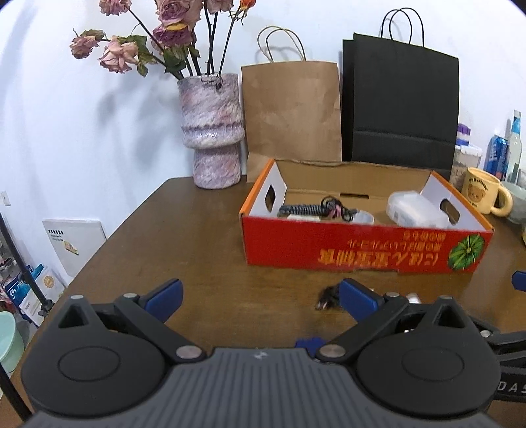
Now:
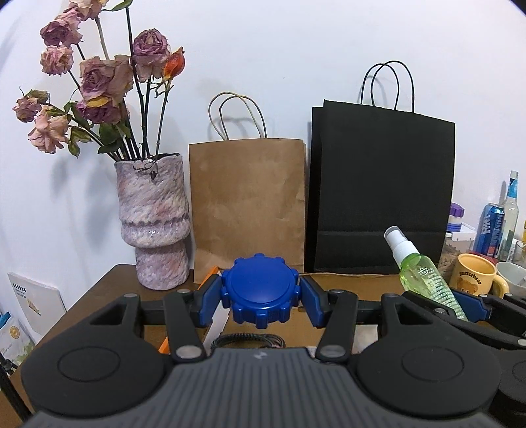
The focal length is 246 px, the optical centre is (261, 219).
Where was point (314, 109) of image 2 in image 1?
[344, 41]
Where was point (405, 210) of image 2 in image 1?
[421, 121]
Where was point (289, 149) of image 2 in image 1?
[327, 70]
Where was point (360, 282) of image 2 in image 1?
[388, 173]
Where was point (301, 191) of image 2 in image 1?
[337, 102]
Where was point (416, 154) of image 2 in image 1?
[427, 78]
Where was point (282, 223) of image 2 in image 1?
[323, 126]
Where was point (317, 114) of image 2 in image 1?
[347, 45]
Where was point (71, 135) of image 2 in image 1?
[139, 58]
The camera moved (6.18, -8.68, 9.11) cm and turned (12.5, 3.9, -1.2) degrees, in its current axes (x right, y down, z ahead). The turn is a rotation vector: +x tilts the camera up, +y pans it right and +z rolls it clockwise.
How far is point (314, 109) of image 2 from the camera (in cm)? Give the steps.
In image 1: (344, 41)
Lens distortion: too large to triangulate
Estimated depth ≈ 39.6 cm
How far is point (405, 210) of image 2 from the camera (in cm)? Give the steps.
In image 1: (421, 121)
Lens distortion: too large to triangulate
Estimated depth ≈ 35.4 cm
